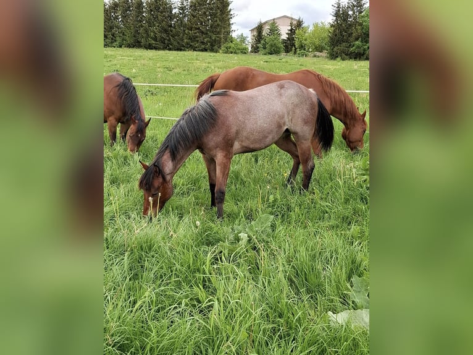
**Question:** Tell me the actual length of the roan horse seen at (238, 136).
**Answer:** 185 centimeters

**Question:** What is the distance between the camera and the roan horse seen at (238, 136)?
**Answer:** 422 centimeters

